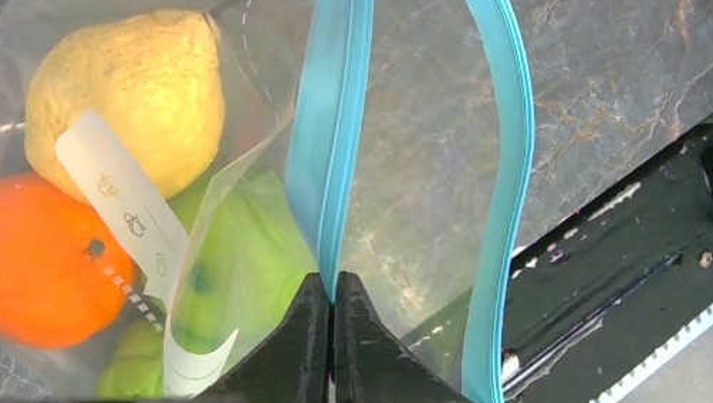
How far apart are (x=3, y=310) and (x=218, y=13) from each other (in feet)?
0.550

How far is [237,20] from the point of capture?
1.009ft

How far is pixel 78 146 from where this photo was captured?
209 millimetres

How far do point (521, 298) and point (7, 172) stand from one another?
0.297m

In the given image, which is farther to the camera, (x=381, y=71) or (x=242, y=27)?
(x=381, y=71)

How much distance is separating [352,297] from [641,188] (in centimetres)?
34.4

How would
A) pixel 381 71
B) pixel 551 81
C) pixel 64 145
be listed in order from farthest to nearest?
pixel 551 81, pixel 381 71, pixel 64 145

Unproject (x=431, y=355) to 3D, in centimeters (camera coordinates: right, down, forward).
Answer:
(4.5, 9.4, 37.3)

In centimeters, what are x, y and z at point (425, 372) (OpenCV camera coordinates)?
(1.0, 2.5, 8.9)

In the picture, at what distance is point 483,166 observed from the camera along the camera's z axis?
1.211ft

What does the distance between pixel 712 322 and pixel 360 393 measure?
45.0cm

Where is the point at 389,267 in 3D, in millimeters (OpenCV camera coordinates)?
(19, 38, 356)

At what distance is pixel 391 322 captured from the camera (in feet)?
1.188

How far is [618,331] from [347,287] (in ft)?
1.118

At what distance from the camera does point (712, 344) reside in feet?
1.472

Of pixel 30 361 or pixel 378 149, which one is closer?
pixel 30 361

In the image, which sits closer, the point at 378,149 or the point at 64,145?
the point at 64,145

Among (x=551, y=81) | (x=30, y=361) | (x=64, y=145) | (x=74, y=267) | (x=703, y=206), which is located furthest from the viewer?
(x=703, y=206)

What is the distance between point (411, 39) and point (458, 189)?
0.091 m

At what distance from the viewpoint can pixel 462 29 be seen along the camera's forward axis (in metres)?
0.355

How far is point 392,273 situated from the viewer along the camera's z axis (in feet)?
1.172

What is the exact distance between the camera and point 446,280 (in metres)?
0.370

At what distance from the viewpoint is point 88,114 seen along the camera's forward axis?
0.210m
